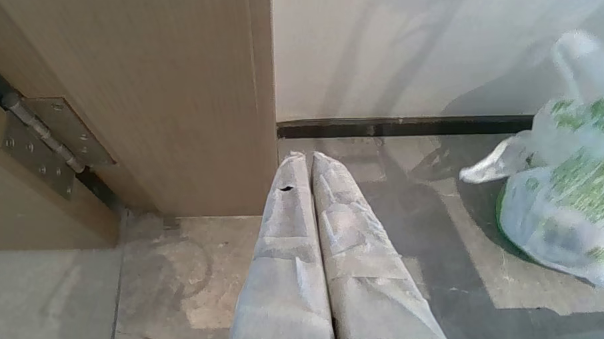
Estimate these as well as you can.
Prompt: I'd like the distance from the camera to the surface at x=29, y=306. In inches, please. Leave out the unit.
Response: 25

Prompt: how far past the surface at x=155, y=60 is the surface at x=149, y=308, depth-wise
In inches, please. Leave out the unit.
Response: 11

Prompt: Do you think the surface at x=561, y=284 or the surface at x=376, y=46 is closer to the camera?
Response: surface at x=376, y=46

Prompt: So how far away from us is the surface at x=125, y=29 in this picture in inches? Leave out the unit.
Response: 13

